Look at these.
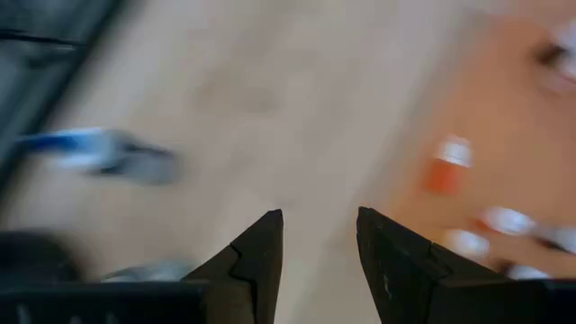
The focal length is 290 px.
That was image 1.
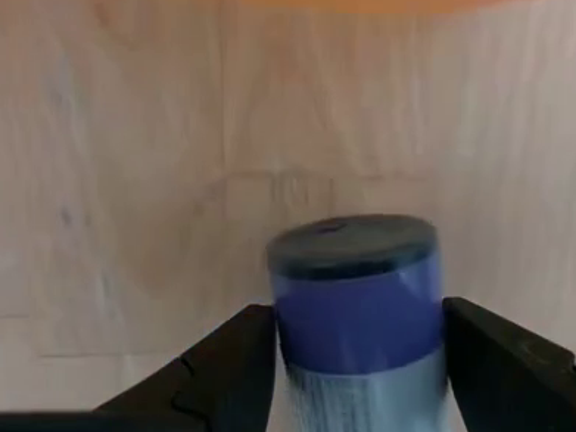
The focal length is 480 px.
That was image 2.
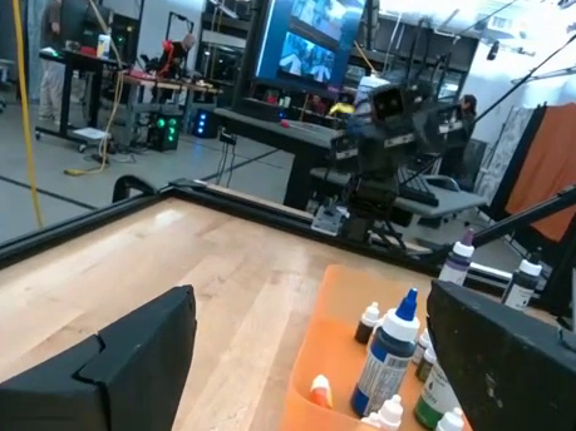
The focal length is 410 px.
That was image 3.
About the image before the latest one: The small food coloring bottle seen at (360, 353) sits 8 centimetres from the camera.
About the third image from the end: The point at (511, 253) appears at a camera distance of 23 centimetres.
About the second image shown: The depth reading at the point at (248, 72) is 10 centimetres.
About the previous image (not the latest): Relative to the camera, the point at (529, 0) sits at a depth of 10 centimetres.
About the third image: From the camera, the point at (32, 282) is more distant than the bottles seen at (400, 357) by 8 centimetres.
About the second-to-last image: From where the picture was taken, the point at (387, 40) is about 10 centimetres away.
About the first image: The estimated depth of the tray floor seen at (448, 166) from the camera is 25 centimetres.
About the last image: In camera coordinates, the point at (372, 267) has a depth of 70 centimetres.
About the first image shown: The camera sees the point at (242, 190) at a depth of 26 centimetres.
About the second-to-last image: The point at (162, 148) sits 11 centimetres from the camera.
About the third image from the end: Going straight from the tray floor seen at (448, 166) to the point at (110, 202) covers 31 centimetres.
